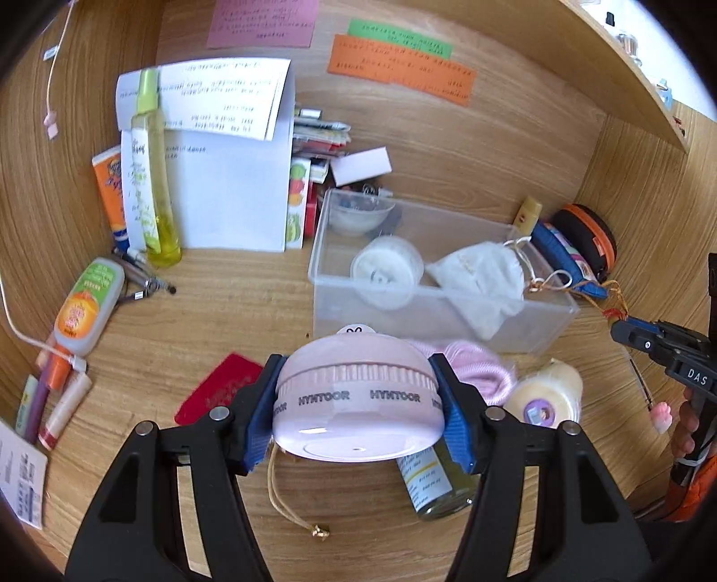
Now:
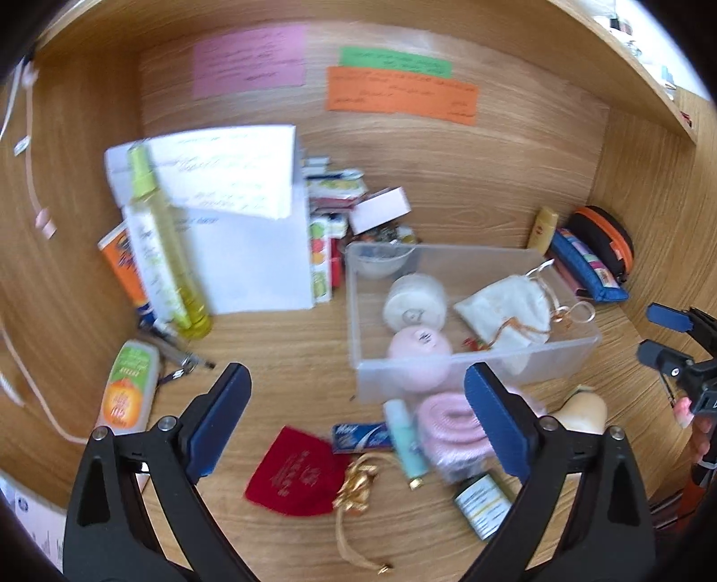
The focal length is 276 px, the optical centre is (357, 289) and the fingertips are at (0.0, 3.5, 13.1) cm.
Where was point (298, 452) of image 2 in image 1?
[240, 378]
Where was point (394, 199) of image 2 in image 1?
[378, 156]
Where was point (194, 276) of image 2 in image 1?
[173, 206]
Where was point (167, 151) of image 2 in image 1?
[174, 75]
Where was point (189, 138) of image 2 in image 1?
[197, 65]
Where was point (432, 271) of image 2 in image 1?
[409, 236]
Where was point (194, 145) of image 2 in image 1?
[199, 72]
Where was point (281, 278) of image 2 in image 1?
[256, 215]
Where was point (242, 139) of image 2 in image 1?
[243, 68]
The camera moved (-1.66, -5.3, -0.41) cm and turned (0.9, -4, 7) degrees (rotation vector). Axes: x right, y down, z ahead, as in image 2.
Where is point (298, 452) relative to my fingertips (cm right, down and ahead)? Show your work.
Match in image 1: (240, 378)
Lens distortion: too large to triangulate
Estimated depth ~ 18.5 cm
Right of the camera ~ -4.6 cm
Down from the camera ~ 12.8 cm
From the fingertips = (right, down, depth) - fingertips = (-4.6, 12.8, 18.5) - (0.0, 3.5, 13.1) = (-4.6, 9.3, 5.4) cm
Is that point where the fingertips would close? no
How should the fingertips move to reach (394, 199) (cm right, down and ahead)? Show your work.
Match in image 1: (378, 156)
Lens distortion: too large to triangulate
Estimated depth ~ 31.7 cm
Right of the camera ~ 4.3 cm
Down from the camera ~ -10.8 cm
From the fingertips = (right, down, depth) - fingertips = (4.3, -10.8, 31.7) - (0.0, 3.5, 13.1) = (4.3, -14.3, 18.6) cm
Is that point where the fingertips would close? no
